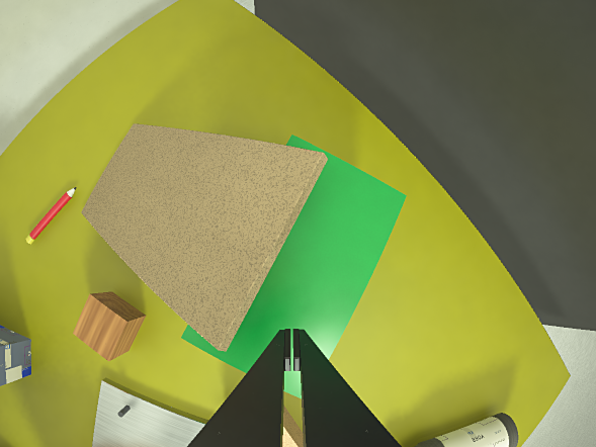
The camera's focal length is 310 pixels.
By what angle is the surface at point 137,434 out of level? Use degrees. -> 0
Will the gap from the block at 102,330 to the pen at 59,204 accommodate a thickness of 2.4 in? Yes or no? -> yes
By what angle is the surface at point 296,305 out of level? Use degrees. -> 0
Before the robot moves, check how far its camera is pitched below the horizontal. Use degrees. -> 80
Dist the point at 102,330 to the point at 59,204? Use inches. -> 5.9
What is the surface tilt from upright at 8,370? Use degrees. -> 0
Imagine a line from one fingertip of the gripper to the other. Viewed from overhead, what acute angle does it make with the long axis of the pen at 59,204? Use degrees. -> 42
